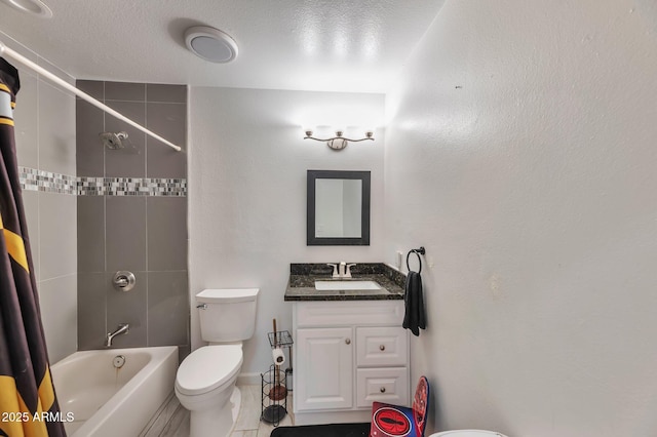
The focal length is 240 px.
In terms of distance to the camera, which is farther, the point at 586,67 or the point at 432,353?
the point at 432,353

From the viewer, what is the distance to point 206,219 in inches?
78.4

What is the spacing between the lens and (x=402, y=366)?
1.56 metres

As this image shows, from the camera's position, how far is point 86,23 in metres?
1.31

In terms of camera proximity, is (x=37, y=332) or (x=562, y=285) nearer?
(x=562, y=285)

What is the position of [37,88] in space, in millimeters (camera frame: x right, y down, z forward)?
(-1851, -826, 1524)

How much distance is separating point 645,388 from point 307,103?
2214 mm

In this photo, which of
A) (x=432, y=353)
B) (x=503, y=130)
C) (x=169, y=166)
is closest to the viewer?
(x=503, y=130)

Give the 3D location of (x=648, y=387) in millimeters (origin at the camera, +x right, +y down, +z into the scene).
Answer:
(630, 332, 472)

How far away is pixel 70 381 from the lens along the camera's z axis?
1.67m

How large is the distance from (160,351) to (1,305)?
49.8 inches

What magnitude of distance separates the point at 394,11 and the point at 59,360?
308 centimetres

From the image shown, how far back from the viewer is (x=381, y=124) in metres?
2.11

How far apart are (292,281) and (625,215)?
69.1 inches

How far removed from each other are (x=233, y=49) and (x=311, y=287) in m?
1.64

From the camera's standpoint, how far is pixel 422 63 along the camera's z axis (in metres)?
1.40

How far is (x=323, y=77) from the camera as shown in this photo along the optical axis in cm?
183

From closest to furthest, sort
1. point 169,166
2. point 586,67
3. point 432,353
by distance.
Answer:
point 586,67 → point 432,353 → point 169,166

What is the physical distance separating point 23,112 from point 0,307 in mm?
1329

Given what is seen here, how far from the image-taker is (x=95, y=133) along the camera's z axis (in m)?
1.86

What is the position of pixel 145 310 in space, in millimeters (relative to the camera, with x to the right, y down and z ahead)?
(-1463, 733, 1913)

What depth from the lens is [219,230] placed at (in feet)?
6.57

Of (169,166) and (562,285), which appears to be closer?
(562,285)
